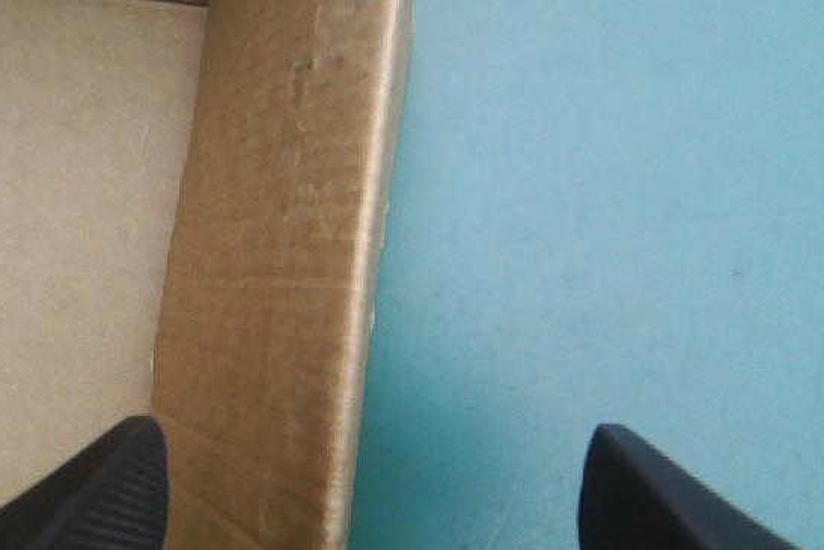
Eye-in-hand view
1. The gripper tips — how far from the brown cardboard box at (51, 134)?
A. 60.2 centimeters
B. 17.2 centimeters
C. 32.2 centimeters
B. 17.2 centimeters
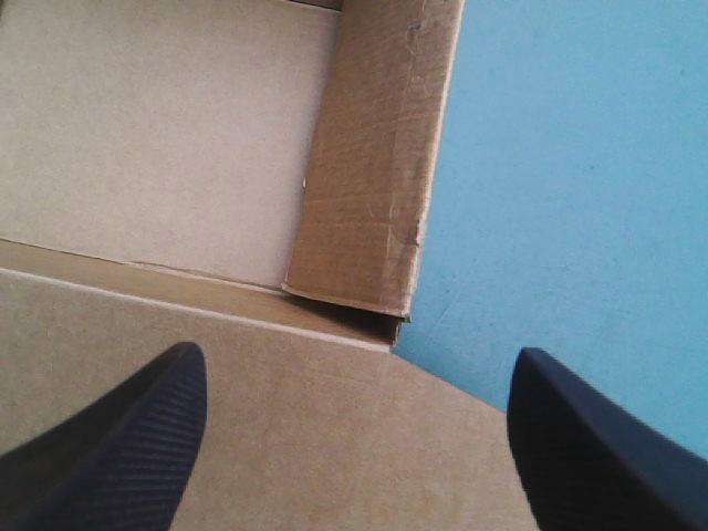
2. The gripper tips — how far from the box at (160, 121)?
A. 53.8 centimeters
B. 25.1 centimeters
B. 25.1 centimeters
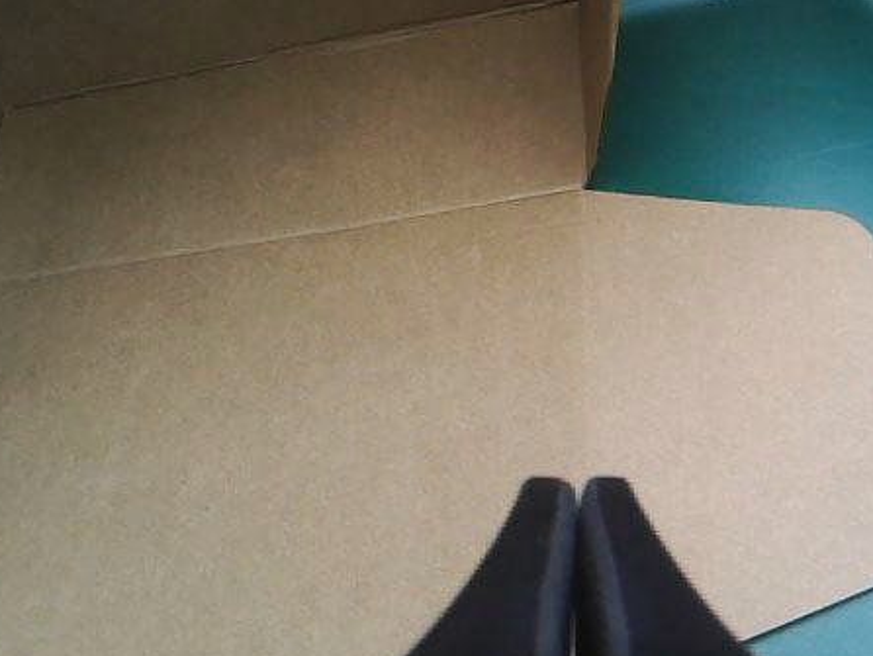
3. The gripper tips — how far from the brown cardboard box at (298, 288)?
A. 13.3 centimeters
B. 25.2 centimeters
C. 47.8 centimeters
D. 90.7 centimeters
B. 25.2 centimeters
